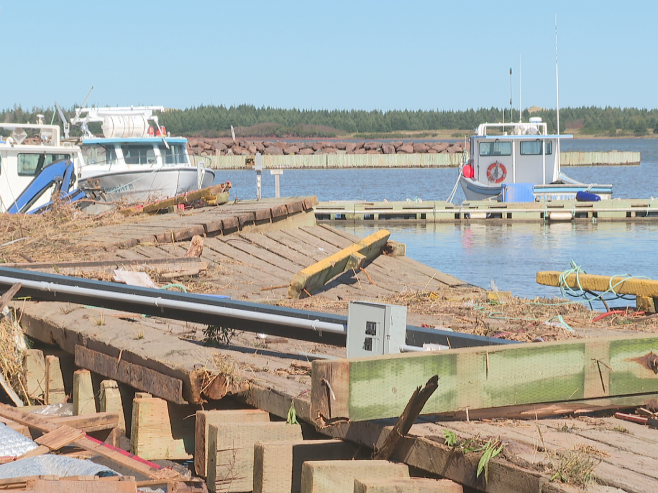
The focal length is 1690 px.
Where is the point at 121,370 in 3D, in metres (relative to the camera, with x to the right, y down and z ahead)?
(-1.42, 0.85, 11.57)

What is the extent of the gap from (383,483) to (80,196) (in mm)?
36340

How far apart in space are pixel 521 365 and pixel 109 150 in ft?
151

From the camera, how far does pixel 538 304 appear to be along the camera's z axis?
656 inches

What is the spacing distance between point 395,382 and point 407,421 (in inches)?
8.6

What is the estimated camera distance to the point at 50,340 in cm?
1384

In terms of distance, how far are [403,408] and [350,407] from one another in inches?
14.9

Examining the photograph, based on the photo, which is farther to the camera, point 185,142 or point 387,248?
point 185,142

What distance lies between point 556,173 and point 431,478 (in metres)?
64.3

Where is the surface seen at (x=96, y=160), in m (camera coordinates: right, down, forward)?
(-7.40, -2.73, 53.84)

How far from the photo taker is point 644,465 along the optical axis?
6.86 meters

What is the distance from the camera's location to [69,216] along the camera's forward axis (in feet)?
94.5

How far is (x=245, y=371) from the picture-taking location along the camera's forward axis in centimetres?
1032

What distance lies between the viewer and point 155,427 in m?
10.7

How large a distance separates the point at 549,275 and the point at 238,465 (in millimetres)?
9723

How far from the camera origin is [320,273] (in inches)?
798

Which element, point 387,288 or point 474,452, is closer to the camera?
point 474,452

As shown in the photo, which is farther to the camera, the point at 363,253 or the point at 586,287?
the point at 363,253

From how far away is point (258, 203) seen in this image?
3056 centimetres

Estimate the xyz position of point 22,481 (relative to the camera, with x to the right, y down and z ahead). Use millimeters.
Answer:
(-1497, 1148, 8258)

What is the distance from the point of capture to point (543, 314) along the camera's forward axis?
1554cm

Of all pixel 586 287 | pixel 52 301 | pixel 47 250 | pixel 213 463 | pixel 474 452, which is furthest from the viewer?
pixel 47 250

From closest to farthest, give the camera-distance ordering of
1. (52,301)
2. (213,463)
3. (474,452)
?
(474,452) → (213,463) → (52,301)
